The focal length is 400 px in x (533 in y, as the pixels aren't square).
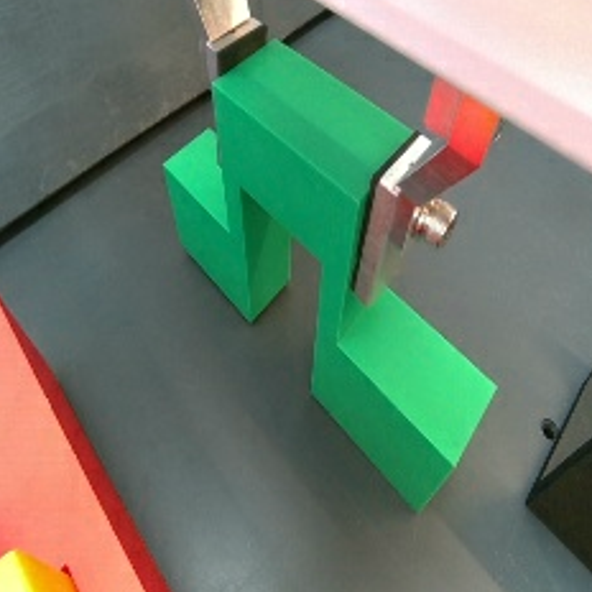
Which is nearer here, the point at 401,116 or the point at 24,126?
the point at 24,126

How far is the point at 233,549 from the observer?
0.159m

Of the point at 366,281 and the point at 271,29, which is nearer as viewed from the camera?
the point at 366,281

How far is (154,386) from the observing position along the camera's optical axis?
19.1cm

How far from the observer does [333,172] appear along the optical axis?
4.87 inches

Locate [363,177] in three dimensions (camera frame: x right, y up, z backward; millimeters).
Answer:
(21, 27, -123)

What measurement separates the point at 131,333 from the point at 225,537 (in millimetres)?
93

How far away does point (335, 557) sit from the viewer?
0.522 feet

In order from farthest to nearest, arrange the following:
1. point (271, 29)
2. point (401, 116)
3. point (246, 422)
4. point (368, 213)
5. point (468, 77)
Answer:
point (271, 29) > point (401, 116) > point (246, 422) > point (368, 213) > point (468, 77)

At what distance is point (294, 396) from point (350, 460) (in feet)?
0.110

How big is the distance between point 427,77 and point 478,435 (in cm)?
22.2

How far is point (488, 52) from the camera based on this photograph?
0.063 metres

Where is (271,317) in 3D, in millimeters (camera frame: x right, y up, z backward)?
(-13, -9, -211)

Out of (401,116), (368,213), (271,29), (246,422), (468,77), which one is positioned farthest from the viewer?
(271,29)

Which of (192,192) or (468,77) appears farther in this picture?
(192,192)

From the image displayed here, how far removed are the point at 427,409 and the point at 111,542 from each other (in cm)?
11.3

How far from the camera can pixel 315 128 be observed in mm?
134

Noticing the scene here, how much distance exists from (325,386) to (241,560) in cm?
6.6

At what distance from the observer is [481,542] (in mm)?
163

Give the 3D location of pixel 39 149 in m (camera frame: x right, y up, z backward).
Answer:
(-0.159, 0.068, -0.237)

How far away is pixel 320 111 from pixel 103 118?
185mm

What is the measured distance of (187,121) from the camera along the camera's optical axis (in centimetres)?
29.0

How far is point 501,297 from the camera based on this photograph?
0.718 ft
